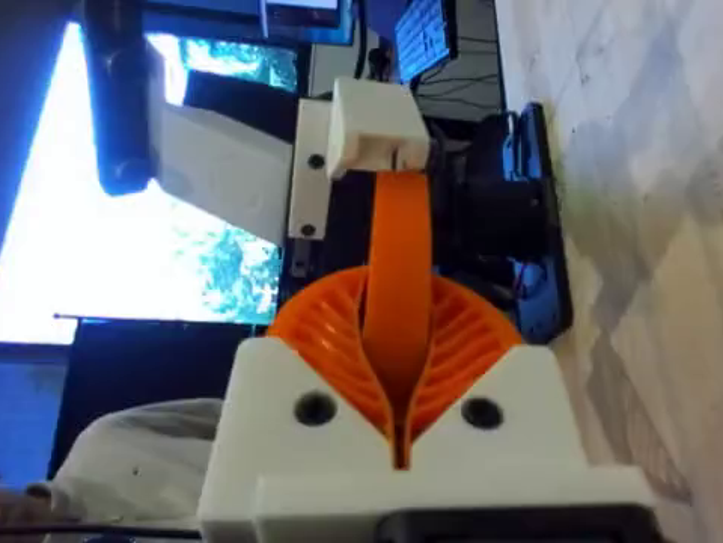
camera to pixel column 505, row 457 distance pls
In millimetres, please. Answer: 123 mm
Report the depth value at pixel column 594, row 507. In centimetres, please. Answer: 10.6 cm
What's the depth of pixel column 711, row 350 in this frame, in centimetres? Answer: 24.1 cm
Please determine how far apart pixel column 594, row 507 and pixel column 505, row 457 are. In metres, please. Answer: 0.022 m
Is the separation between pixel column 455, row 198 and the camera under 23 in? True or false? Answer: True
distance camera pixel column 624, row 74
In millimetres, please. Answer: 318 mm
